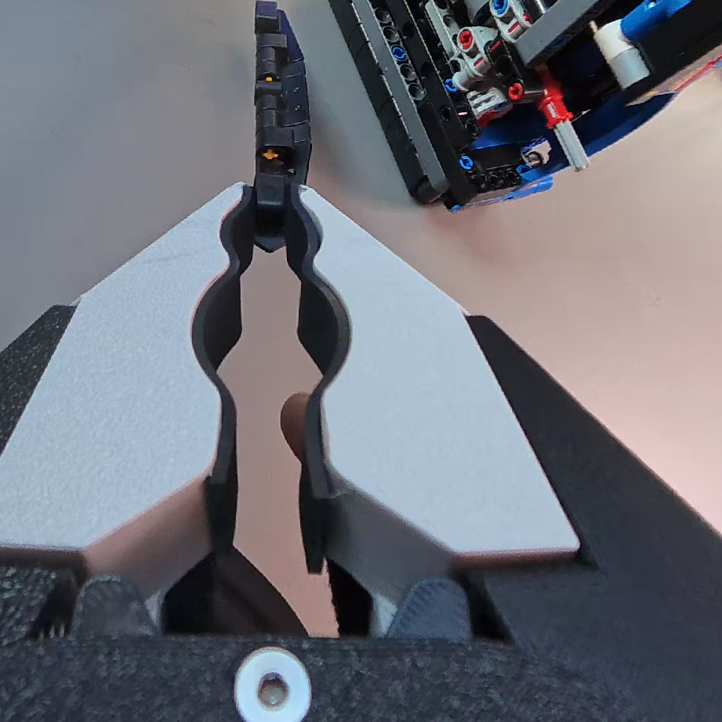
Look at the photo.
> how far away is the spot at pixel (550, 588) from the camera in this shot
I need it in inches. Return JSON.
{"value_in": 2.7}
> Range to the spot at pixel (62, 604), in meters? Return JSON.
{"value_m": 0.062}
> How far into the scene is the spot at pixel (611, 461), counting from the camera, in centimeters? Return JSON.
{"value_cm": 8.1}
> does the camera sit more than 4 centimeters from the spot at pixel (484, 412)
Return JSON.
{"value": true}
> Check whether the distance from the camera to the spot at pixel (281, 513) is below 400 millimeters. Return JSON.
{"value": true}
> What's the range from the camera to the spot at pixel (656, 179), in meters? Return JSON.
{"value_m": 0.306}
